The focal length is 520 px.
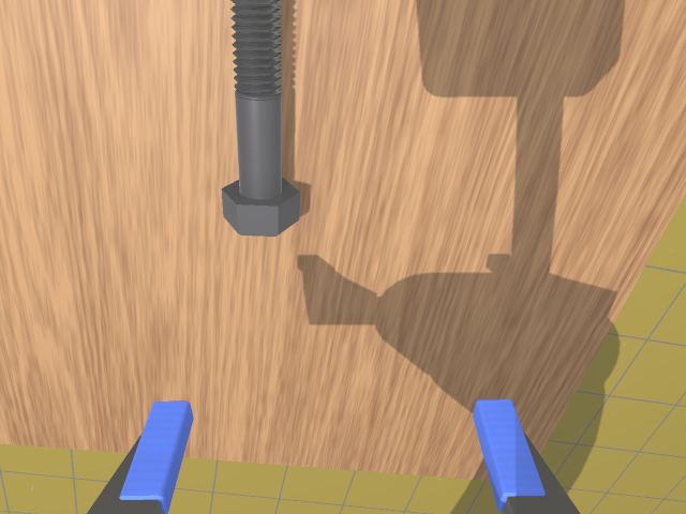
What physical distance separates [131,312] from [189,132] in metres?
0.092

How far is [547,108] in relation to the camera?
19.2 centimetres

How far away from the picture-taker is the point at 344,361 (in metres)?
0.256

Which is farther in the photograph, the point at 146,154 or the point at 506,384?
the point at 506,384

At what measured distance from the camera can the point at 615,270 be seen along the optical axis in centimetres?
23.1

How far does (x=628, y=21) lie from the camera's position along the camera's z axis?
17.7cm

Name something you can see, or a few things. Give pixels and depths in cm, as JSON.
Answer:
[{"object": "bolt", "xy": [258, 125], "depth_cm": 17.2}]

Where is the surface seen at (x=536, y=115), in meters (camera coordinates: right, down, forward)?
(0.072, -0.053, 0.193)

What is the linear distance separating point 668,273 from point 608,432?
10.7 centimetres

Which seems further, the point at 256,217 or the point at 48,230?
the point at 48,230

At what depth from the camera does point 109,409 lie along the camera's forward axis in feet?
0.881

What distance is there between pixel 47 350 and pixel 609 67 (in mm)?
266

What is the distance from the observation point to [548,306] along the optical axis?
0.241 m

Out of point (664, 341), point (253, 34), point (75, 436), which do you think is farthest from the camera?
point (75, 436)

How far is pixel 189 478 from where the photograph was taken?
302 millimetres

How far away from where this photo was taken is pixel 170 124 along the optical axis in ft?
0.626

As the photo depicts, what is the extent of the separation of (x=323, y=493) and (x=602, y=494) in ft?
0.567

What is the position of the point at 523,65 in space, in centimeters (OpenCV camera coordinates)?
(6.3, -6.7, 18.3)
